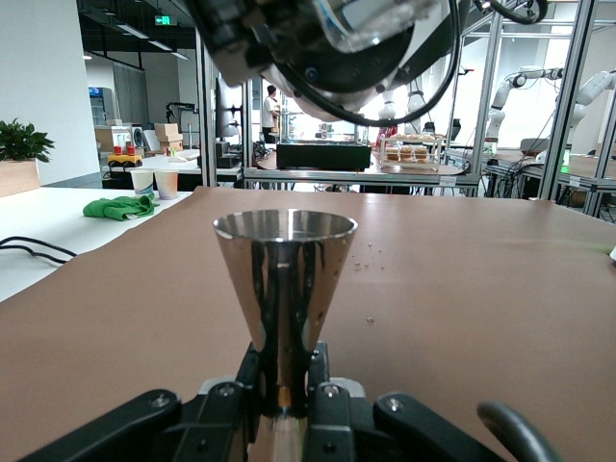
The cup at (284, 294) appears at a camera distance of 11.4 cm.
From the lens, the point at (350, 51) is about 25.0 cm away.
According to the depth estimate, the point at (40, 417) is 29.8 cm from the camera.
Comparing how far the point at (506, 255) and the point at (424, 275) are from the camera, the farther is the point at (506, 255).
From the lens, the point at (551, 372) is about 36.9 cm away.
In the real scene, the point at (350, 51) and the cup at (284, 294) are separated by 20.0 cm, point to point.
